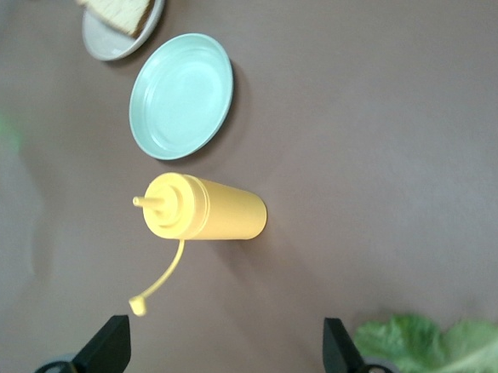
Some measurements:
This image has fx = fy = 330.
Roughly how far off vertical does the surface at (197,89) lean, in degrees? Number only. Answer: 88
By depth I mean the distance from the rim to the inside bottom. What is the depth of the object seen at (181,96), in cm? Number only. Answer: 1.7
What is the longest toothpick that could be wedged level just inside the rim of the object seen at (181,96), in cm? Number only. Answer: 18.7
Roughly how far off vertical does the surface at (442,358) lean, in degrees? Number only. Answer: 64
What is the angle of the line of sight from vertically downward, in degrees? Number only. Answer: 30
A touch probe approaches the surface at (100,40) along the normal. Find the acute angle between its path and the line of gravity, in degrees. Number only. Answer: 25
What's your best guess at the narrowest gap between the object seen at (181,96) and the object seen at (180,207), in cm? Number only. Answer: 11.0
